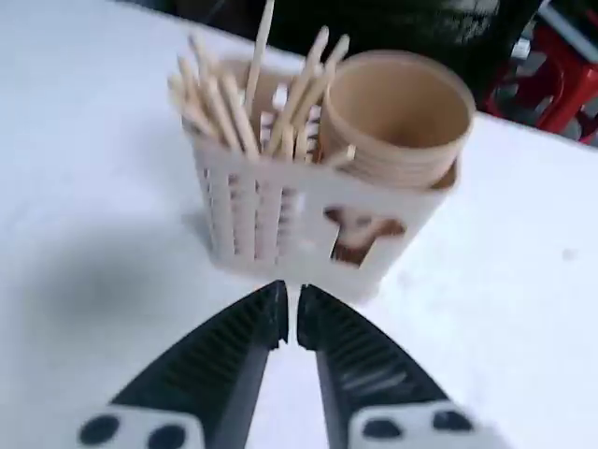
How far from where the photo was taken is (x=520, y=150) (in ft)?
1.538

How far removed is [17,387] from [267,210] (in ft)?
0.680

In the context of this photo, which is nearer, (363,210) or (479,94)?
(363,210)

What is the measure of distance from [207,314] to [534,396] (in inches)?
10.10

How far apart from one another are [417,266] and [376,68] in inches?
7.73

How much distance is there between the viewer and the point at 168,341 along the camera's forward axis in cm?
30.9

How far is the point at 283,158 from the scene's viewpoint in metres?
0.217

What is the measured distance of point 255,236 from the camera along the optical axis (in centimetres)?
28.9

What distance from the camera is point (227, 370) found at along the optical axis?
94 millimetres

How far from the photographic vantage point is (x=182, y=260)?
1.138 feet

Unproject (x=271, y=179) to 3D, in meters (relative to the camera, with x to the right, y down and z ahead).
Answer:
(-0.020, -0.025, 0.228)

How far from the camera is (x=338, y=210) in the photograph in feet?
0.805

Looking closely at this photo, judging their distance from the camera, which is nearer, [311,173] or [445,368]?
[311,173]

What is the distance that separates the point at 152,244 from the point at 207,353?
0.898 ft

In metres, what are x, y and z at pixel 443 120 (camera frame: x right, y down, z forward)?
(0.074, -0.057, 0.230)

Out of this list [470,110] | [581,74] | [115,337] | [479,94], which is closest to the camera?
[470,110]

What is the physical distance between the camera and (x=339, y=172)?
0.214 meters

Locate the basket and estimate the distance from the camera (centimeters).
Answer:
[280,234], 27.9 centimeters
